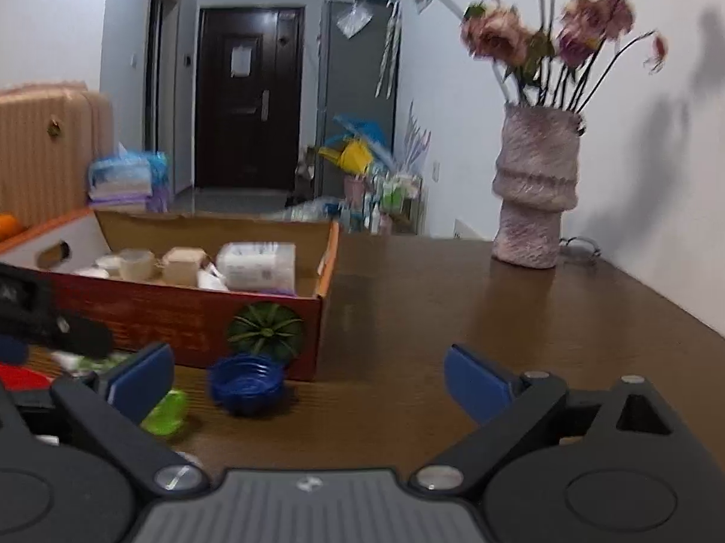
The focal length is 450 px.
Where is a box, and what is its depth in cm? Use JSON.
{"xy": [214, 320], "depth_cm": 31.9}
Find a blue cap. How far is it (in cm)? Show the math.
Pixel: (247, 386)
Edge pixels: (208, 387), (285, 383)
Size in pixels = √((285 - 208)² + (387 - 383)²) = 77 px
Physical size ≈ 5.3 cm
Distance from the camera = focal length · physical size / size in pixels = 450 · 5.3 / 77 = 31.0 cm
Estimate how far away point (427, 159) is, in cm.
210.8
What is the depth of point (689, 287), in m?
0.455
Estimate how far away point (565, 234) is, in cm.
82.8
